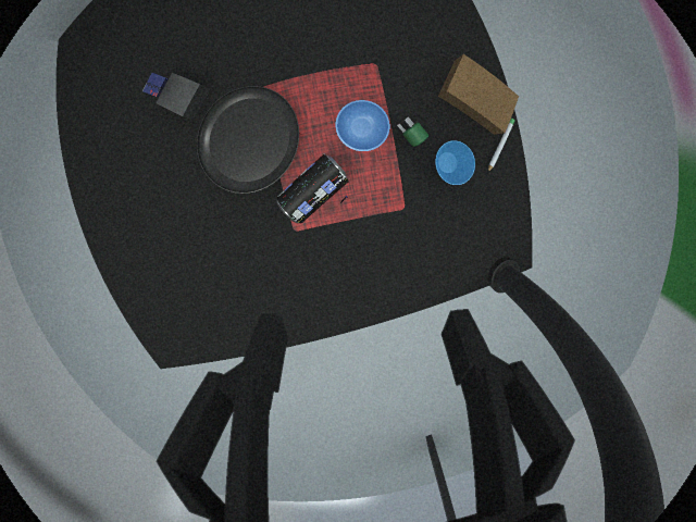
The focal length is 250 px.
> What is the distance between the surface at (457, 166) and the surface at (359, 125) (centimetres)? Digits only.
20.9
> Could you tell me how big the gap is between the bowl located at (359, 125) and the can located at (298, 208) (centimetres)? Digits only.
3.1
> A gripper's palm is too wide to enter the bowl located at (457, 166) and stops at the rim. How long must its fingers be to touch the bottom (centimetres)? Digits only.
3.8
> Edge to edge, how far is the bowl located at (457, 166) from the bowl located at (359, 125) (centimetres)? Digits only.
9.3
